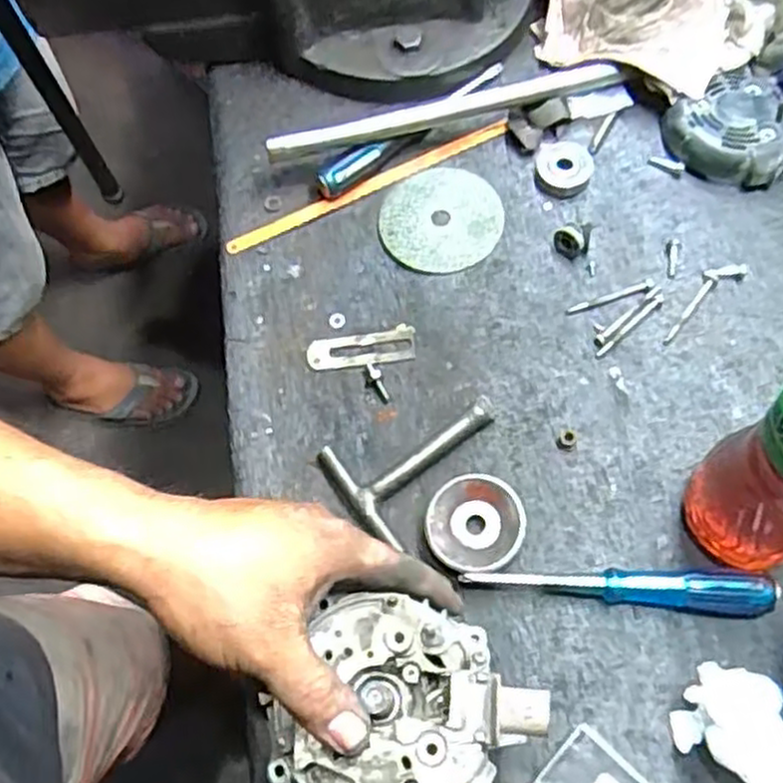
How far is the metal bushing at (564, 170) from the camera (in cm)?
64.5
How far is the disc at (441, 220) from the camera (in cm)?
64.0
